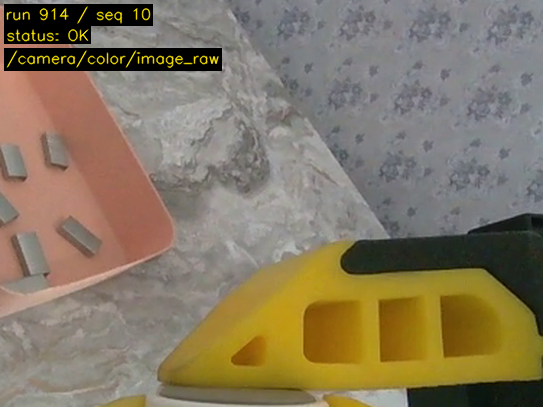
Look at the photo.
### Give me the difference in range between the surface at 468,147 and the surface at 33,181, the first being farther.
roughly 0.347 meters

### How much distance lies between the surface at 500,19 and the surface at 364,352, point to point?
roughly 0.636 meters

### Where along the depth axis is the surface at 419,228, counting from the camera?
roughly 0.730 meters

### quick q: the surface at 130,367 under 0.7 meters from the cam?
yes

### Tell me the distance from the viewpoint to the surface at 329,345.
roughly 0.101 meters

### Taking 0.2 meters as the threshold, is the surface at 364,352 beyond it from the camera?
no

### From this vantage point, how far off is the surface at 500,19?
roughly 0.643 meters

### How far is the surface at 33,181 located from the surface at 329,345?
roughly 0.287 meters

